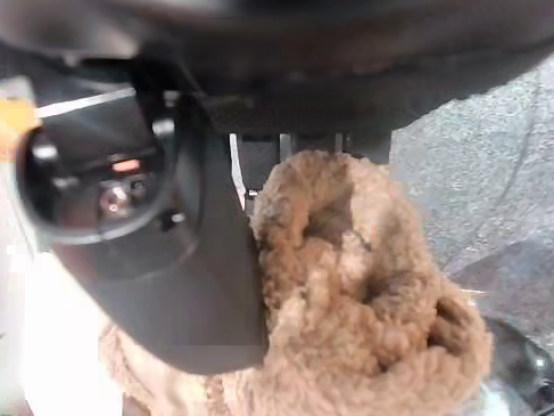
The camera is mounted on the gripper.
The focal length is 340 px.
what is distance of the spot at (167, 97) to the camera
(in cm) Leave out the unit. 6.2
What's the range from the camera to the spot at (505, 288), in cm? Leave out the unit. 53.5
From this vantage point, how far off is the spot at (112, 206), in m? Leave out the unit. 0.057
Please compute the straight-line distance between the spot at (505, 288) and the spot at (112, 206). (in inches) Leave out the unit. 24.8
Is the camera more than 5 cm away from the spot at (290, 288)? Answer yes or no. Yes.
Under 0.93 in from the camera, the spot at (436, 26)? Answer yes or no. No.
